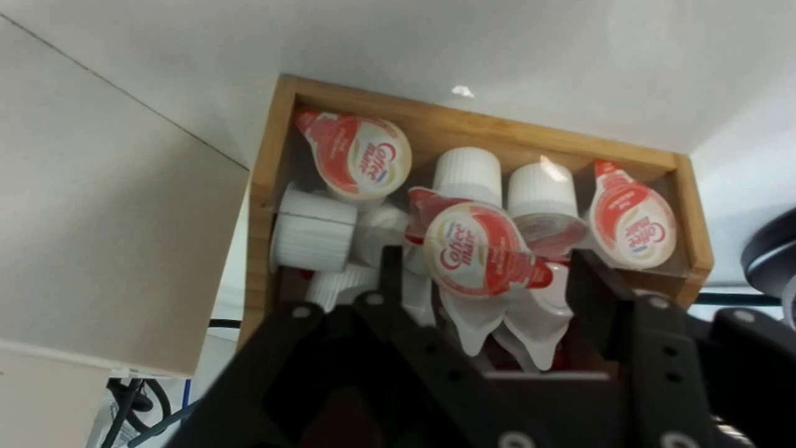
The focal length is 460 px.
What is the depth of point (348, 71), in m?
0.165
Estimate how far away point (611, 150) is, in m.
0.182
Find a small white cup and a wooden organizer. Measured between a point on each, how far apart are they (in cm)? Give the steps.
Small white cup: at (316, 219), depth: about 17.0 cm
Wooden organizer: at (440, 128), depth: about 17.6 cm
Difference in the image plane: about 5.9 cm
Depth difference = 17.6 - 17.0 = 0.6 cm
Straight-line distance = sqrt(difference in the image plane^2 + depth difference^2) = sqrt(5.9^2 + 0.6^2) = 5.9 cm
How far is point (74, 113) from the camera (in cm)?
16.4
